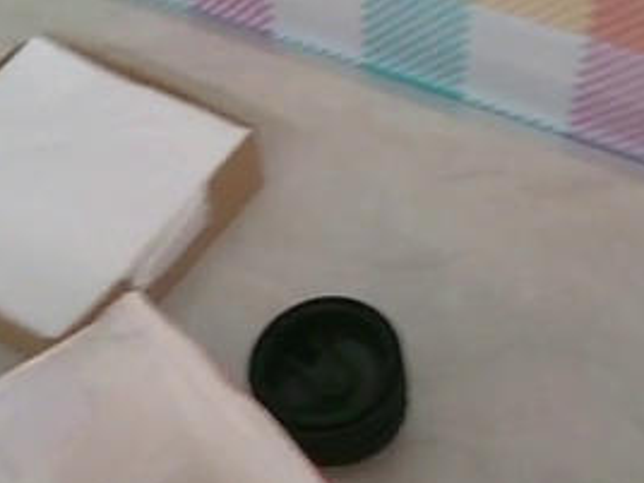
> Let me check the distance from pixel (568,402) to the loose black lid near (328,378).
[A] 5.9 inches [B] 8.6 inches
A
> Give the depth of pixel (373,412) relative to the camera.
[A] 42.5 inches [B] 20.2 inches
B
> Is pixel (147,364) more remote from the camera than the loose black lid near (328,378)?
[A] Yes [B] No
B
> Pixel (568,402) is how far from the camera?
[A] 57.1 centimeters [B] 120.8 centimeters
A
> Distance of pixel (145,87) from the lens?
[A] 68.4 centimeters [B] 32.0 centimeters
A
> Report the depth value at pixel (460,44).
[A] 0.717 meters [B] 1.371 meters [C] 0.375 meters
A
